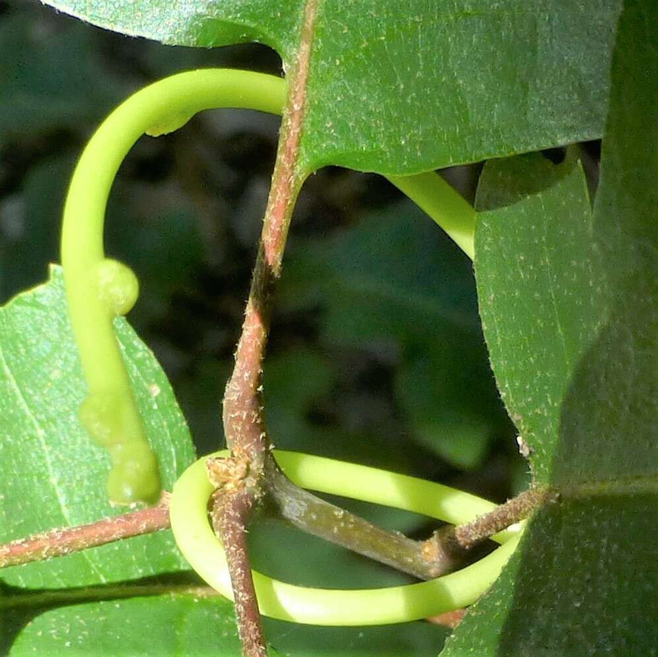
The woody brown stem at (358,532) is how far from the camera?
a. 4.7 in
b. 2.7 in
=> b
